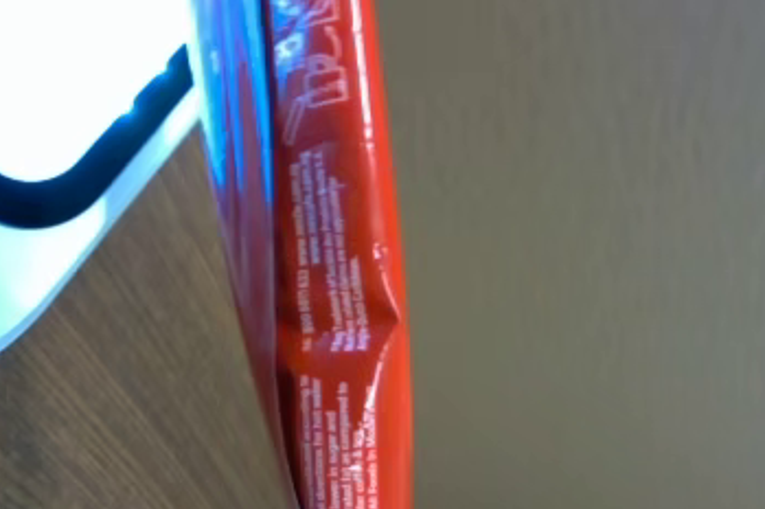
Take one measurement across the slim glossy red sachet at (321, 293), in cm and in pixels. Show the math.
Physical span: about 2.0 cm
Endpoints: (238, 303), (404, 284)
Span in the image = sqrt((404 - 238)^2 + (303 - 284)^2) = 167 px
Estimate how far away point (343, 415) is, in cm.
7.9
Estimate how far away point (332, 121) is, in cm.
7.7
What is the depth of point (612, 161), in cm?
23.4
